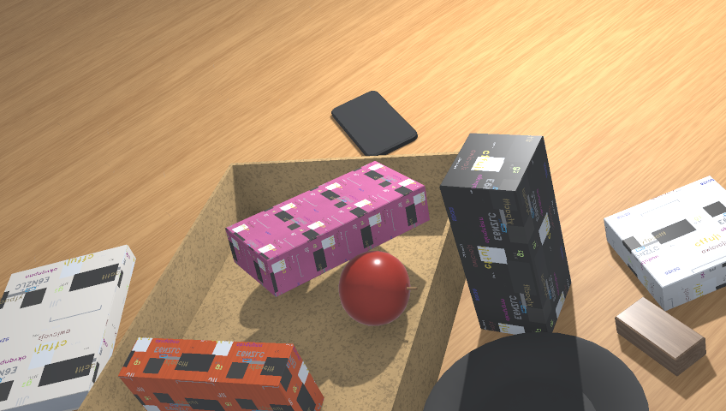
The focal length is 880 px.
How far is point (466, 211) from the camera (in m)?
0.74
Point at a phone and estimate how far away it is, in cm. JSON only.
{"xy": [374, 124], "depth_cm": 115.5}
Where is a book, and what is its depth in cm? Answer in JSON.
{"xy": [61, 329], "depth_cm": 98.4}
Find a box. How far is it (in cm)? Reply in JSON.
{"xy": [508, 231], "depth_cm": 73.4}
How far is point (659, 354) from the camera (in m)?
0.74
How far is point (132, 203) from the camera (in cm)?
119.0
